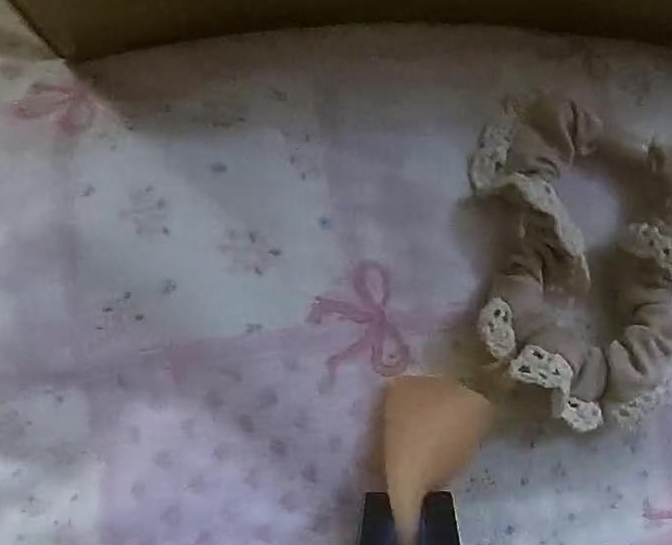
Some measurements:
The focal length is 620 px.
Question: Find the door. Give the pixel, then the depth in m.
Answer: not in frame

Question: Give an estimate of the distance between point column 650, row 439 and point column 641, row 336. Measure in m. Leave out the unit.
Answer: 0.026

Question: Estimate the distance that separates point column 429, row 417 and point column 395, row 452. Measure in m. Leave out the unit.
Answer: 0.010

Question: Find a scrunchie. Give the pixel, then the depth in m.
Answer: column 585, row 267, 0.125m

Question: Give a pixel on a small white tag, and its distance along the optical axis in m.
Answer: small white tag not visible

